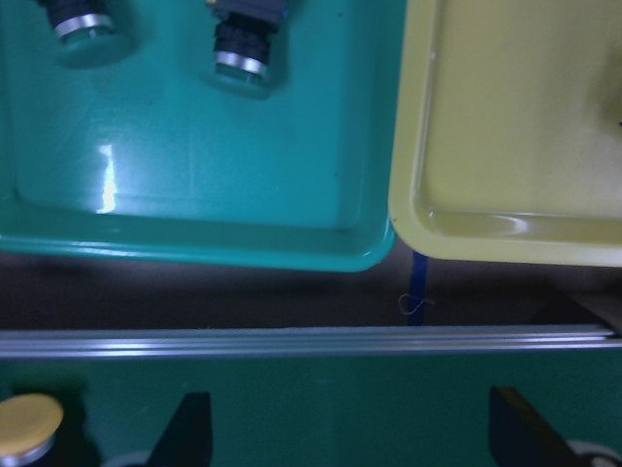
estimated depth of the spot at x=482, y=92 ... 27 cm
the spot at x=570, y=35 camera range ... 26 cm
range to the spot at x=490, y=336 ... 26 cm
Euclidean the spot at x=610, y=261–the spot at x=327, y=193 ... 17 cm
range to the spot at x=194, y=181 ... 28 cm
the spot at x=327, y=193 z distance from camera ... 28 cm
